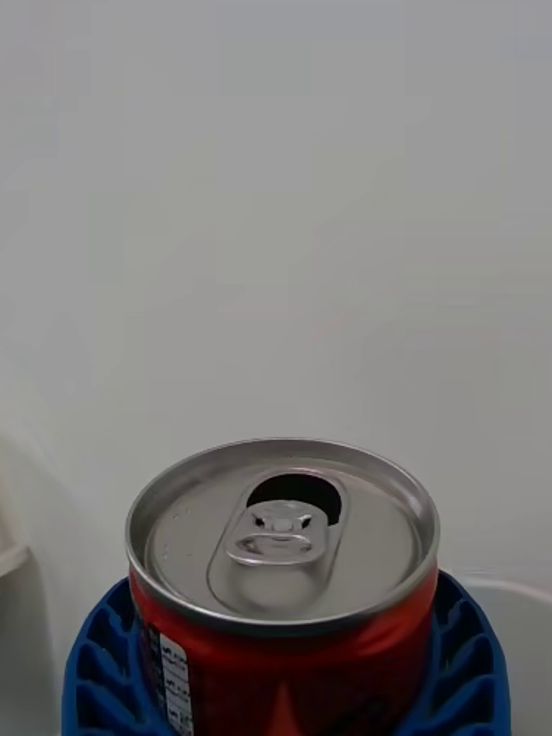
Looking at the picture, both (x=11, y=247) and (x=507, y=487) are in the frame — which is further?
(x=11, y=247)

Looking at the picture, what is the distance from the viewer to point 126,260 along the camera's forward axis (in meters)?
0.53

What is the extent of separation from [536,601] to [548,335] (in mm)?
150

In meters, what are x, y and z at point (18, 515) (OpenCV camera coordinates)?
(-0.343, 0.197, 0.765)

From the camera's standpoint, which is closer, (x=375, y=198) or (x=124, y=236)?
(x=375, y=198)

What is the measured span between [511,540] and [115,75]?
0.48 m

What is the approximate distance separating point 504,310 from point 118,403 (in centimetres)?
39.2

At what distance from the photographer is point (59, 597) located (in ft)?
2.54

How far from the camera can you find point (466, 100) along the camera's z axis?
1.087 feet

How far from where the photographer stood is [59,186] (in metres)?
0.56

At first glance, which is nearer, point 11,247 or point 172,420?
point 172,420

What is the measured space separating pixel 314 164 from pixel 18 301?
0.40 metres

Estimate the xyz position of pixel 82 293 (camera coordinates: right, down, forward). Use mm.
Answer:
(-193, -74, 579)

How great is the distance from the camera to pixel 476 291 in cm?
35.2

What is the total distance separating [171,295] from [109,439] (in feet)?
0.63

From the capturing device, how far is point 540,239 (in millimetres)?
324

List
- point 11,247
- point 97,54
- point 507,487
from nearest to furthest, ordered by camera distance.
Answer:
point 507,487
point 97,54
point 11,247

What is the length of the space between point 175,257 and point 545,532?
0.35 metres

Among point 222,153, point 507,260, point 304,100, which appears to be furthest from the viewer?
point 222,153

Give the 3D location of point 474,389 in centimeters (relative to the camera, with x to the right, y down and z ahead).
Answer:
(12.7, 1.4, 36.4)

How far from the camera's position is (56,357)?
2.054ft

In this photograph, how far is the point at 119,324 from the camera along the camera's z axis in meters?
0.56

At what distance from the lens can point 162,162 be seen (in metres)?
0.48
